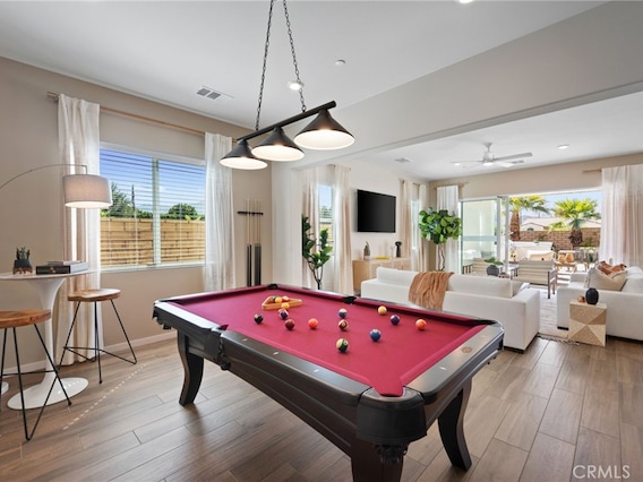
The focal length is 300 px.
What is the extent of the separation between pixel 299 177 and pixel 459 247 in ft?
18.3

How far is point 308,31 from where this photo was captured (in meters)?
2.35

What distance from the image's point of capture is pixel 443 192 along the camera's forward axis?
8083mm

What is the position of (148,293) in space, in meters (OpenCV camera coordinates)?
(-2.03, 0.62, 3.51)

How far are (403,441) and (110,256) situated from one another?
11.7ft

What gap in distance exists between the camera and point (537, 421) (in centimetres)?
196

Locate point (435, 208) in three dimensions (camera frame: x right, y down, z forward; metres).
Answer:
(3.27, -0.92, 8.44)

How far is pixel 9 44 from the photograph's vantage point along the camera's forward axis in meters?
2.53

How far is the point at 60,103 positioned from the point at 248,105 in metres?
1.82

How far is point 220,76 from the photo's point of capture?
3.02 metres

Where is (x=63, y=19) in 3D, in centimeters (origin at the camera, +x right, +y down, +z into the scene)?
(-193, -166, 225)

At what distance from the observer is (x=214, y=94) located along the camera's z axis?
3379 mm

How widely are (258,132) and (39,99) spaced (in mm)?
2384

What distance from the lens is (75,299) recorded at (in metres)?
2.57

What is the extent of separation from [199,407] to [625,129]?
6.53m

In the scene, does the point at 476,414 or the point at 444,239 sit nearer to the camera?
the point at 476,414

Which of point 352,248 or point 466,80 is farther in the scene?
point 352,248

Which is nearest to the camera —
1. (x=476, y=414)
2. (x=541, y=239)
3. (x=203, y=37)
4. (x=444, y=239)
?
(x=476, y=414)

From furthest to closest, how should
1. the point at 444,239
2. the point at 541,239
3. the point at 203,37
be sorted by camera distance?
the point at 541,239, the point at 444,239, the point at 203,37

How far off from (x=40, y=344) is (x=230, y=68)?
3230mm

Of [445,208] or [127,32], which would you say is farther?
[445,208]

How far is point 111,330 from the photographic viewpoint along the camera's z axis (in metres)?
3.23

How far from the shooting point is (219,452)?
174cm
